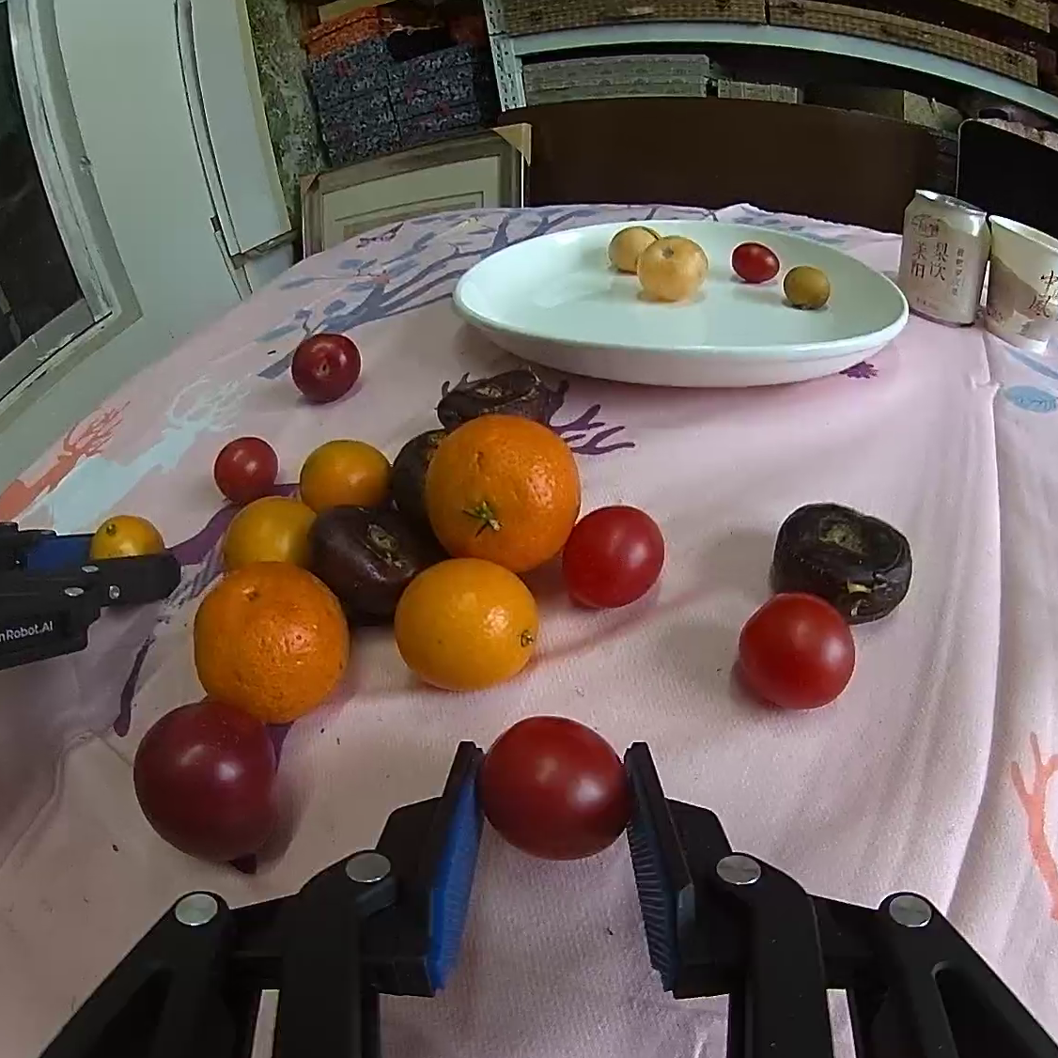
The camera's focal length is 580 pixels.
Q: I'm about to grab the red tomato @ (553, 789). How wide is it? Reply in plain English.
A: Something like 2.9cm.
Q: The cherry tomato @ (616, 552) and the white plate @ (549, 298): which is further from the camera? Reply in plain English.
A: That would be the white plate.
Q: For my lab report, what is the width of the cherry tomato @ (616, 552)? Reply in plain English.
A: My estimate is 2.8cm.
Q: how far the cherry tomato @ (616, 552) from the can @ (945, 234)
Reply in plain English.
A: Roughly 33.9cm.
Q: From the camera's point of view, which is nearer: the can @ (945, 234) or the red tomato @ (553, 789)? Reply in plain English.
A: It's the red tomato.
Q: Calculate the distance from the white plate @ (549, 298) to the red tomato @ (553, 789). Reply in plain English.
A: That's roughly 32.3cm.
